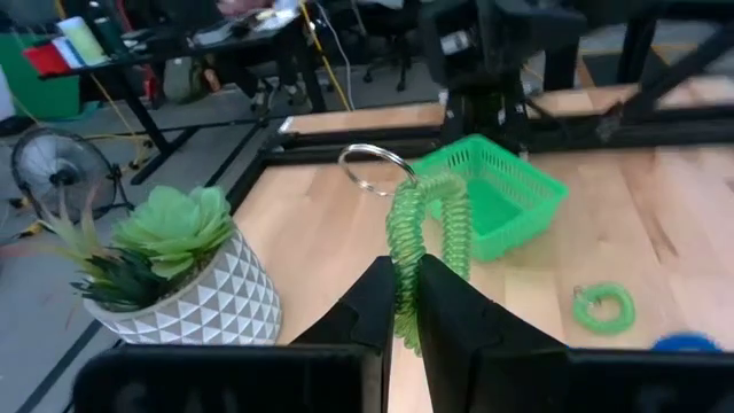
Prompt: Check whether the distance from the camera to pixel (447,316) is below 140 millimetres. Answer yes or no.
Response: Yes

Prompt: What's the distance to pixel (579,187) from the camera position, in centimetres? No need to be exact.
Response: Somewhere near 45 centimetres.

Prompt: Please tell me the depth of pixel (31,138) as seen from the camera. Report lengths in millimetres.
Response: Somewhere near 2066 millimetres.

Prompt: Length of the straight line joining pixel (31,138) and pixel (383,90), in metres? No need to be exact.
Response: Roughly 2.20 metres in a straight line.

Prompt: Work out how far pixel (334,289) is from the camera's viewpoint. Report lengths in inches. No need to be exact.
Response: It's roughly 16 inches from the lens.

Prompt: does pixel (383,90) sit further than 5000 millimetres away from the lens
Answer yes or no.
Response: No

